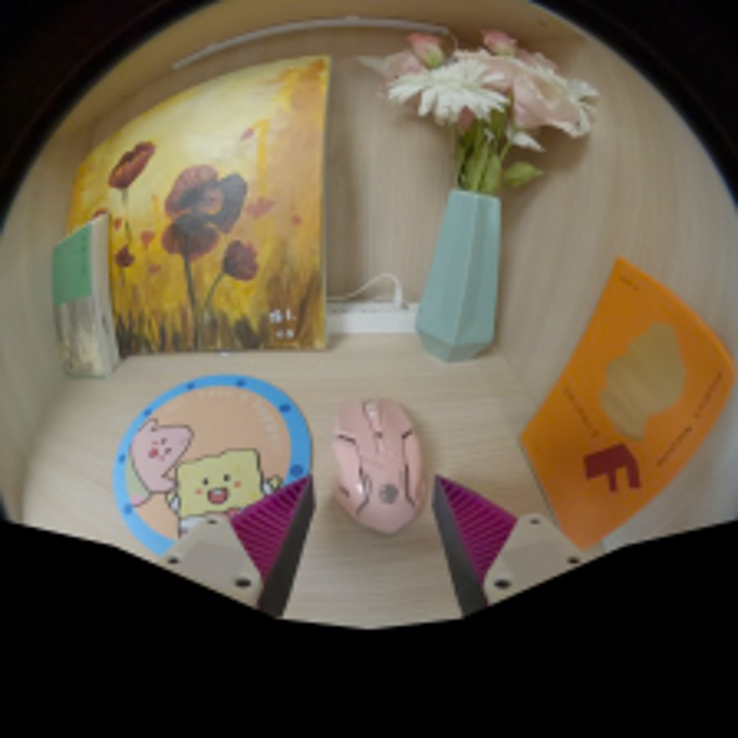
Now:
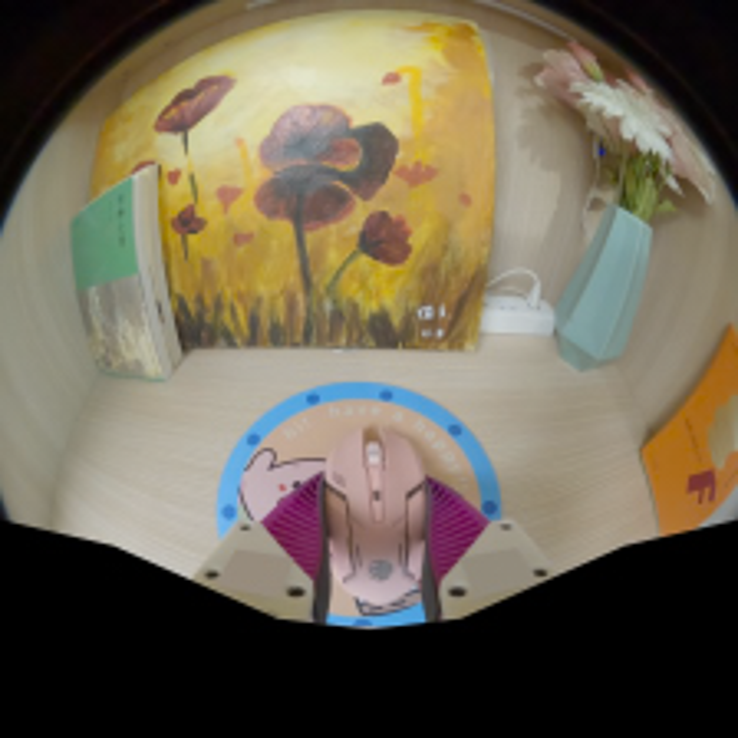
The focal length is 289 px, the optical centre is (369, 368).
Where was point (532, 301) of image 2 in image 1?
[396, 303]
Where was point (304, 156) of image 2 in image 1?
[189, 206]
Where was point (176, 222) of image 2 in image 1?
[117, 257]
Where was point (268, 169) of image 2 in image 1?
[169, 218]
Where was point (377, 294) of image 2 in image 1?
[238, 305]
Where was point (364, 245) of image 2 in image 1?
[226, 268]
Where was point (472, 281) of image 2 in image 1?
[310, 286]
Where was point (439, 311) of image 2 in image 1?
[286, 314]
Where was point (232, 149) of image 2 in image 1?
[150, 204]
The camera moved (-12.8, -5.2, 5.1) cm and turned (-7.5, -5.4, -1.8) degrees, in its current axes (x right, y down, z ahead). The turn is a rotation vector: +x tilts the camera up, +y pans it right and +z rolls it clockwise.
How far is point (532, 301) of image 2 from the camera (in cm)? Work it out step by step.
Match in image 1: (396, 303)
Lens distortion: too large to triangulate
Depth: about 31.4 cm
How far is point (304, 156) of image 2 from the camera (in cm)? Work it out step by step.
Match in image 1: (189, 206)
Lens distortion: too large to triangulate
Depth: about 18.9 cm
